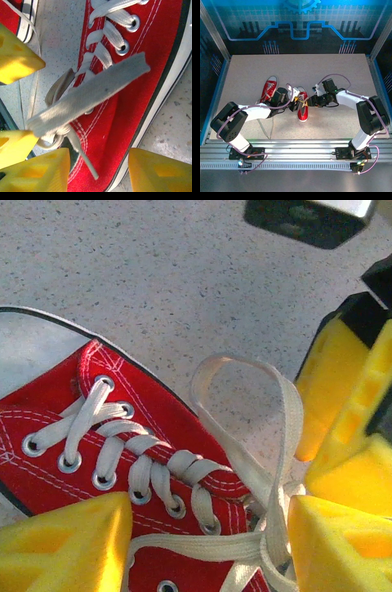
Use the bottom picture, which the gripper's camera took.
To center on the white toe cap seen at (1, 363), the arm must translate left.
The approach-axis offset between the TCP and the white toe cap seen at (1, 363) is 59 millimetres.
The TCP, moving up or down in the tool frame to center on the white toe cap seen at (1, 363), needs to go 23 millimetres up.
